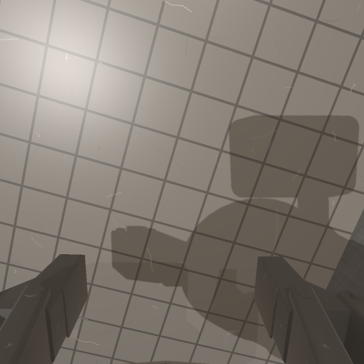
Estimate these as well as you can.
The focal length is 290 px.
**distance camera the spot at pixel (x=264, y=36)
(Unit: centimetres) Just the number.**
13.0

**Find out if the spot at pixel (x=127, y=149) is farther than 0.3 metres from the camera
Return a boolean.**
False

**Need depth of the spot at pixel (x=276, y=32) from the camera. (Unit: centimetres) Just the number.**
13.0

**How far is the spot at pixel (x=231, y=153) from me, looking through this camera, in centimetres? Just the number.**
14.2

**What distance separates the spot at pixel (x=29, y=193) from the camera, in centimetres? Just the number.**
14.4

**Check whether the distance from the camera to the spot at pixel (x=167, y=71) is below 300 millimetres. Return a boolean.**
True

